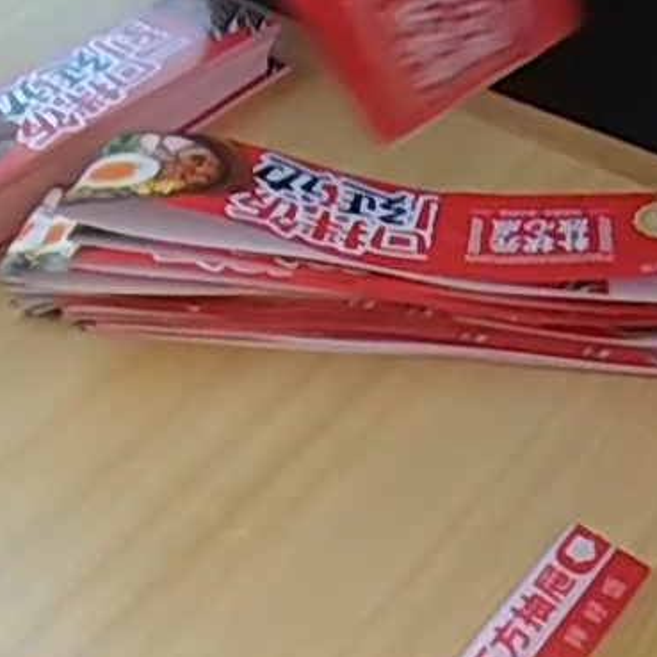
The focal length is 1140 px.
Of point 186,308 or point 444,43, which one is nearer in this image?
point 444,43

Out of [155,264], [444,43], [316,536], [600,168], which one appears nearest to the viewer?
[444,43]

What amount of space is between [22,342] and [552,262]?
248 millimetres

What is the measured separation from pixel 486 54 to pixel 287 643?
0.732 ft

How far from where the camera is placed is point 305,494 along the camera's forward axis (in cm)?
47.0

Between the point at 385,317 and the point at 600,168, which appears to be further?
the point at 600,168

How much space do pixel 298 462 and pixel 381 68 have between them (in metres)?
0.184

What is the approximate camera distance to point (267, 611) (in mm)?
435

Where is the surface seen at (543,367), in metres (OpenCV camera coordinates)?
(0.094, 0.017, 0.499)

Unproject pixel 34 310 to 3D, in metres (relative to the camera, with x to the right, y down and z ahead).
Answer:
(-0.140, -0.009, 0.549)

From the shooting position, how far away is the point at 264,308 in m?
0.516

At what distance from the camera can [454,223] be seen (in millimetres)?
528

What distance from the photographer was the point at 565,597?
0.423 m

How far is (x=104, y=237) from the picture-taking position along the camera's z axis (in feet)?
1.669

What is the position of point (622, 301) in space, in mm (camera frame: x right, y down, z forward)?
(125, -11, 481)

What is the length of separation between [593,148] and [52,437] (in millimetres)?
322

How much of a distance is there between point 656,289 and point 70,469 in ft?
0.844

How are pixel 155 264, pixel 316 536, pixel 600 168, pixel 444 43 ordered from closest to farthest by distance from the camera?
pixel 444 43
pixel 316 536
pixel 155 264
pixel 600 168

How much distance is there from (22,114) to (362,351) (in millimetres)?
244

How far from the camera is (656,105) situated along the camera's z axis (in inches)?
32.88

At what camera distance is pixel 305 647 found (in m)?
0.425

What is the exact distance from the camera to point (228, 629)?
16.89 inches

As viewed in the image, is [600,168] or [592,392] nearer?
[592,392]
